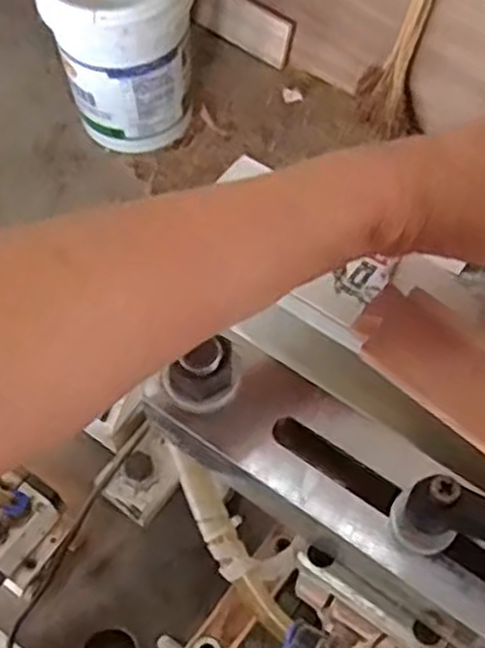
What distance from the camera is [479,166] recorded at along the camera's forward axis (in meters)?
0.298

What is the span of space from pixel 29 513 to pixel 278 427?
19.0cm

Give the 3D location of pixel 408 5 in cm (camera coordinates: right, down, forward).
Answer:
(34.5, -65.3, 165.4)

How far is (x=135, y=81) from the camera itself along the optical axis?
157.5 centimetres

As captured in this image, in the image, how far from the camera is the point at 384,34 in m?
1.736

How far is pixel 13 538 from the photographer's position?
1.466 ft

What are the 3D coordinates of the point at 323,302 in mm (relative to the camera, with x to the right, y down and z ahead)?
(40, -10, 378)

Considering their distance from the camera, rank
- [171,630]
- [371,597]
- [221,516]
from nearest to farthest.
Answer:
[371,597] < [221,516] < [171,630]

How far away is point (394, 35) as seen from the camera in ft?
5.629

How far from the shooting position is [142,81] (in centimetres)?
157.7

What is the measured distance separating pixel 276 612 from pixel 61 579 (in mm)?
173

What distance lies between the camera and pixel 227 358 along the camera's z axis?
0.353m

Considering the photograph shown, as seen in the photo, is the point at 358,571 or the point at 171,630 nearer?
the point at 358,571

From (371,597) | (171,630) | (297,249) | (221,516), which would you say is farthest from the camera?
(171,630)

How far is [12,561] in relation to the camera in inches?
18.33

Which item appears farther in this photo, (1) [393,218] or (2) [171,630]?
(2) [171,630]

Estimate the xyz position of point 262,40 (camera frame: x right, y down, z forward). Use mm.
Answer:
(46, -650, 1838)

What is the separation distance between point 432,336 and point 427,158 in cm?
9.0

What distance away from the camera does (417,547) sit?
321mm

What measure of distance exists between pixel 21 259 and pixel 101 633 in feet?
1.057

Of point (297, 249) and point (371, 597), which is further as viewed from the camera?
point (371, 597)

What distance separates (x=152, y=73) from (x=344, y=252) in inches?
54.51

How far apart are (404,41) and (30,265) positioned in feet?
5.141
